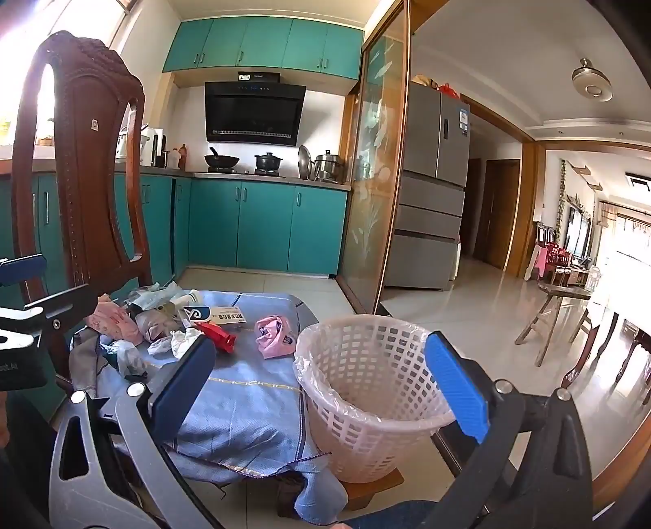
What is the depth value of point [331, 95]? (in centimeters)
218 cm

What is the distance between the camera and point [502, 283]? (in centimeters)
282 cm

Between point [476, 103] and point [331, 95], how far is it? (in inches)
82 in

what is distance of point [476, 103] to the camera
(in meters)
2.42 m

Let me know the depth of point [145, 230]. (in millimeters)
537 mm

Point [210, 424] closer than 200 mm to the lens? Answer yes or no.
no

